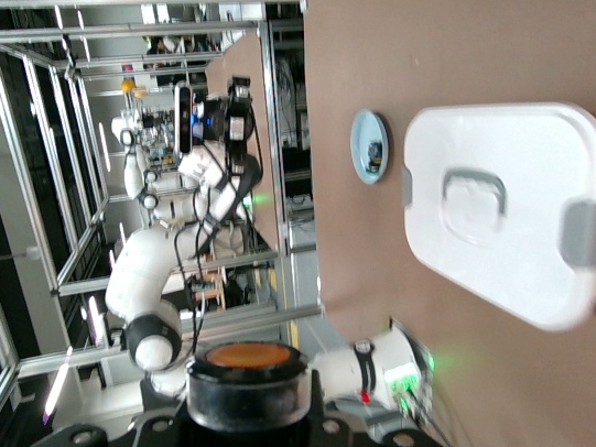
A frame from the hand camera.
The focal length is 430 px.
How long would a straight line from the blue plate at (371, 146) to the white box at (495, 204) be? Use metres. 0.597 metres.
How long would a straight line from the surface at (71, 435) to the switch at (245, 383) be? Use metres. 0.047 metres.
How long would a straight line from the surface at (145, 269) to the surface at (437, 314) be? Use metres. 0.632 metres.
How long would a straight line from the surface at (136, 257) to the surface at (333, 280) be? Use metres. 0.888 metres.
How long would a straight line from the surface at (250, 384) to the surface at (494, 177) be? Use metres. 0.491 metres.
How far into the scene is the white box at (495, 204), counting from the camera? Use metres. 0.526 metres.
